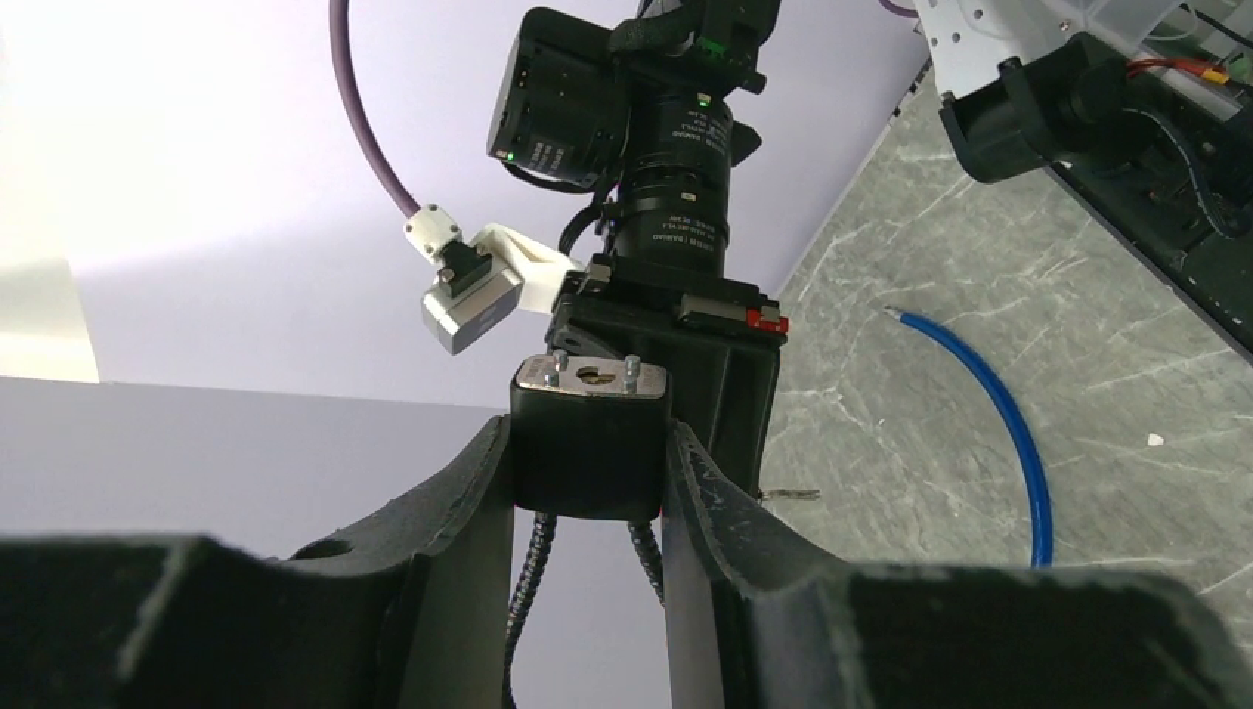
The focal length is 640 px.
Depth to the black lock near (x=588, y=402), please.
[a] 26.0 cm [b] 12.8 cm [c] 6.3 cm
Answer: b
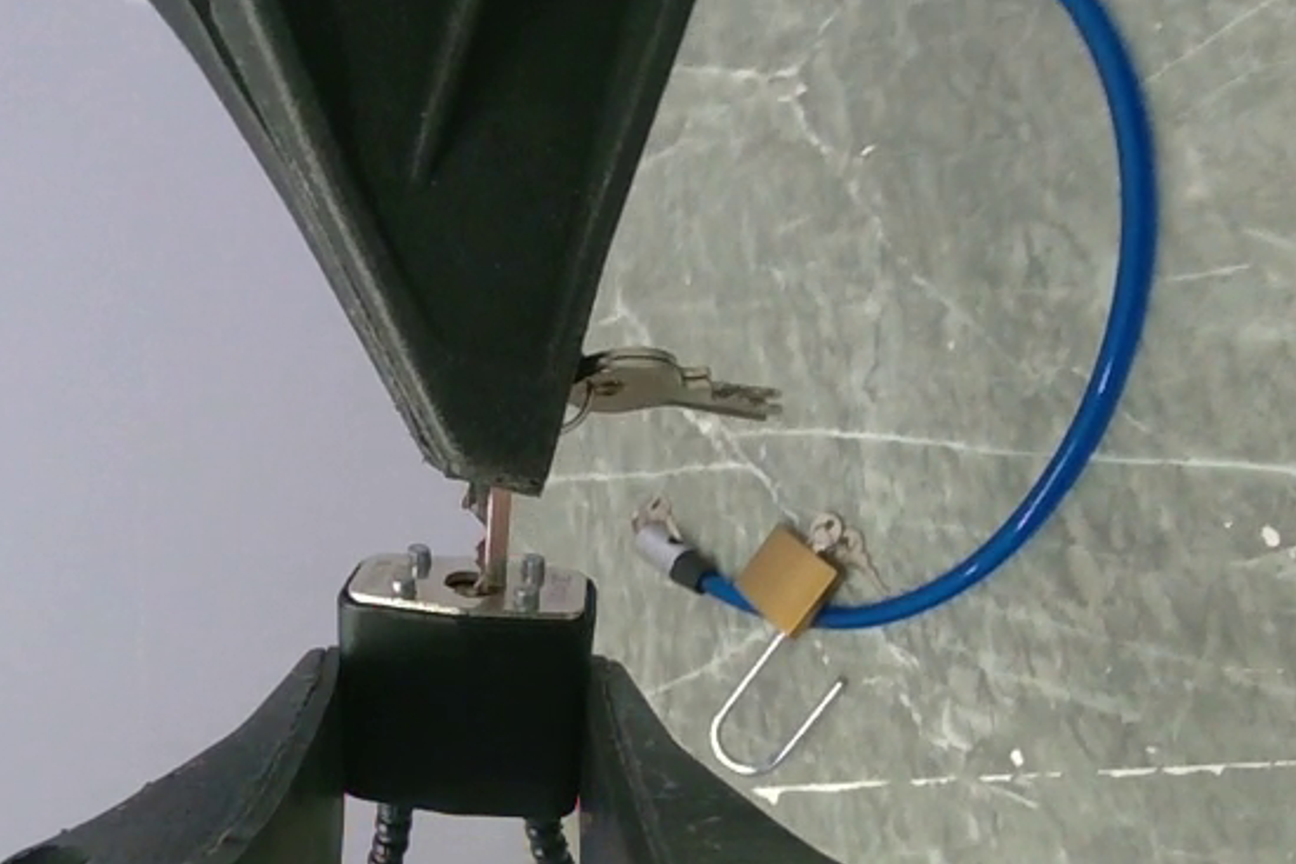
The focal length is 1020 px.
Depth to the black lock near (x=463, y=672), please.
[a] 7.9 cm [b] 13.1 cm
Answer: b
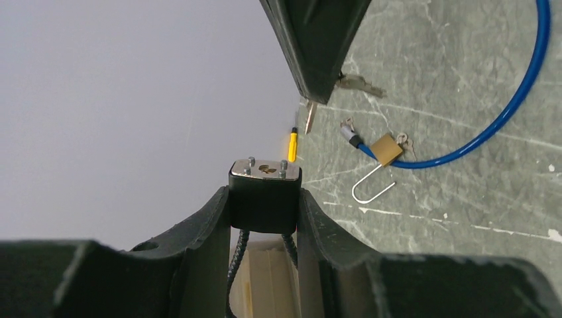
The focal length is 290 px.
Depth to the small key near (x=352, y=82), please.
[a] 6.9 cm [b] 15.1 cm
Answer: b
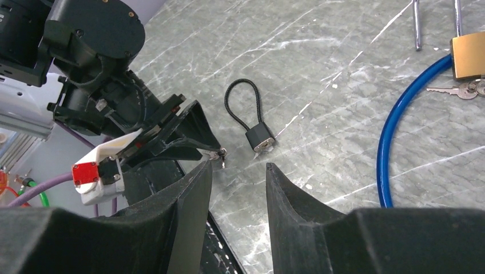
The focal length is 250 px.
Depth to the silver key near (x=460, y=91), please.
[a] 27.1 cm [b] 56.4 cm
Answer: a
